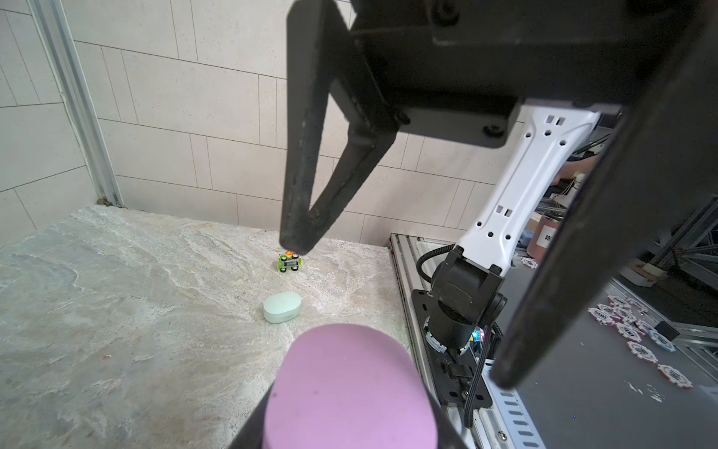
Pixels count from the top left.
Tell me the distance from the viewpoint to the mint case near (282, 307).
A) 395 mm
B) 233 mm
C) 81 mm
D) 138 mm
A) 395 mm
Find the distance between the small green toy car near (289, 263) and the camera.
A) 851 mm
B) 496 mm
B) 496 mm
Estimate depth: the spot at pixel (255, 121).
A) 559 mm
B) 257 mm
A) 559 mm
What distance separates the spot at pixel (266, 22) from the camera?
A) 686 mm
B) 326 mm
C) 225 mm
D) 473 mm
D) 473 mm
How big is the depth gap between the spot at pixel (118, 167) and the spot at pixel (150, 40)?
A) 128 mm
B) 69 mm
A) 128 mm
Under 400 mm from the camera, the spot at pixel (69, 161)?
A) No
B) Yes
A) No
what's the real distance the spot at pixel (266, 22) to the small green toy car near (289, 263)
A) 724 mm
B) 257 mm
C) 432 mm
C) 432 mm
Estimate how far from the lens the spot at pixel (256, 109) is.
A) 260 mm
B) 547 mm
B) 547 mm
